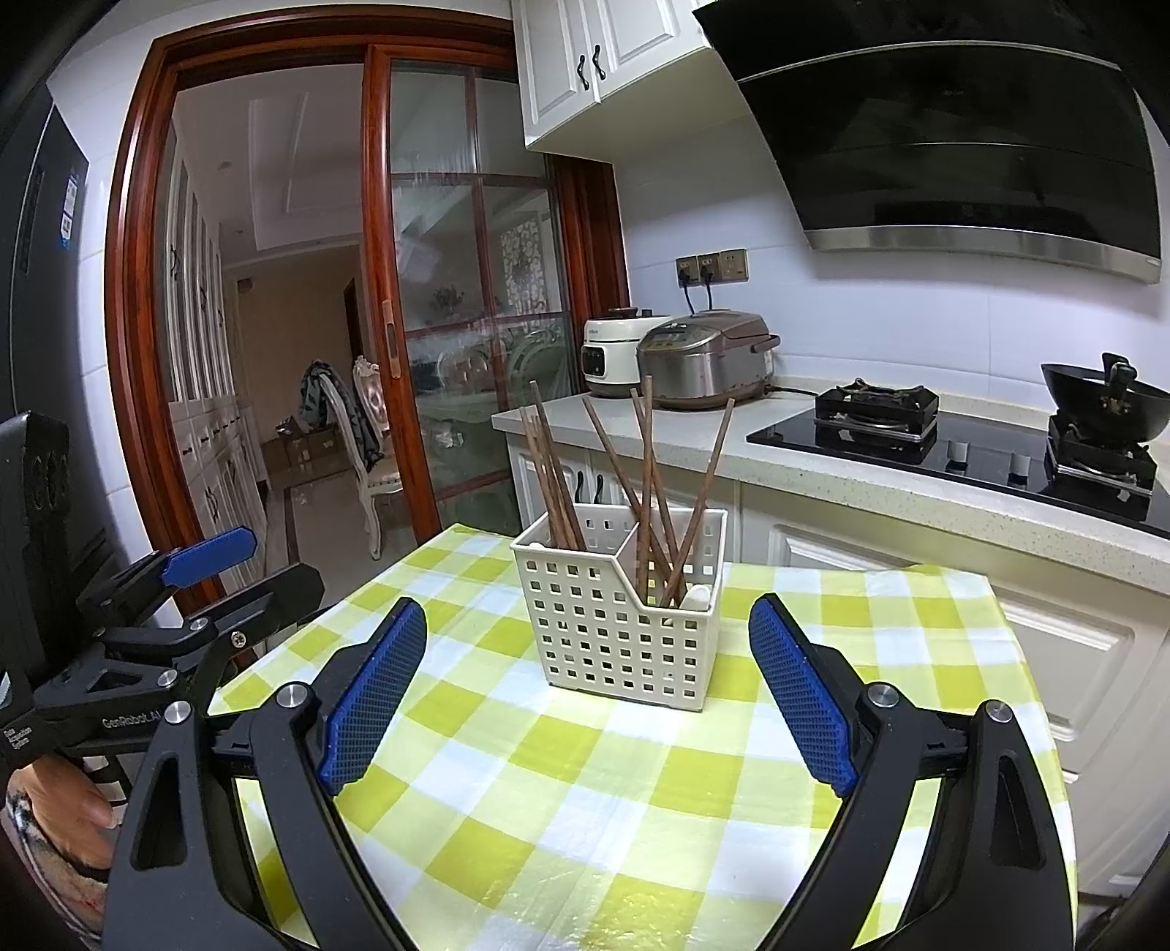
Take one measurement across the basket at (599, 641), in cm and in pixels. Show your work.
True size ≈ 16.1 cm
Edges: (608, 695), (620, 506)
Size in pixels = √((620 - 608)² + (695 - 506)²) = 189 px
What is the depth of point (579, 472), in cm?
102.9
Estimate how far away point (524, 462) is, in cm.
123.3
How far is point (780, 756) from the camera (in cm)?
27.0
